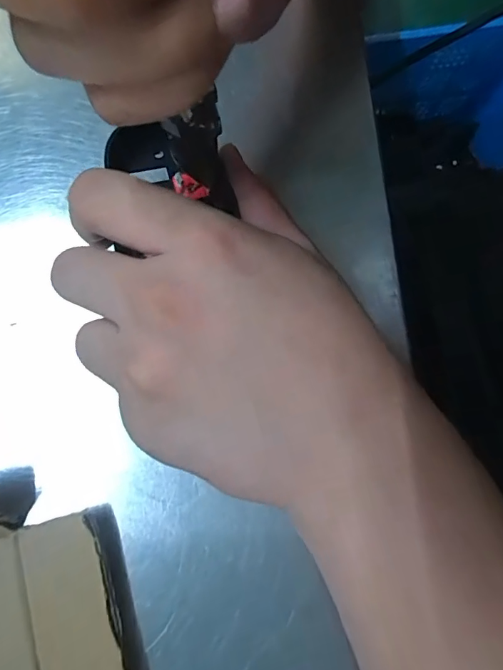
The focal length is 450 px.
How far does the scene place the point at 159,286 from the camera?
12.9 centimetres

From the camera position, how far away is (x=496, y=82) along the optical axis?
92.7 cm

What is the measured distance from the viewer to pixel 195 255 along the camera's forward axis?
0.428 feet

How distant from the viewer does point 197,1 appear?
9.0cm

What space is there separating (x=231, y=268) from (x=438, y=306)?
0.354m

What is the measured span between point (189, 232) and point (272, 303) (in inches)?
1.28

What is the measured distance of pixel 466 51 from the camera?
2.924ft

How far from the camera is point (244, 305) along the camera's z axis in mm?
130

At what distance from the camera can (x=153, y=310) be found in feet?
0.421

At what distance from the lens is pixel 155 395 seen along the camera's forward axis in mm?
127

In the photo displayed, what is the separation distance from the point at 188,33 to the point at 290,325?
0.076 m

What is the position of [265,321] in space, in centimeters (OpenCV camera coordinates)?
(0.4, -0.4, 13.0)

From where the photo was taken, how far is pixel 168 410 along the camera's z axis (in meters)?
0.130

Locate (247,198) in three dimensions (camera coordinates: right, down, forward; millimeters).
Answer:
(-2, -55, 177)

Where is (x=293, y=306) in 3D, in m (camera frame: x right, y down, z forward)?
(0.012, -0.009, 0.133)
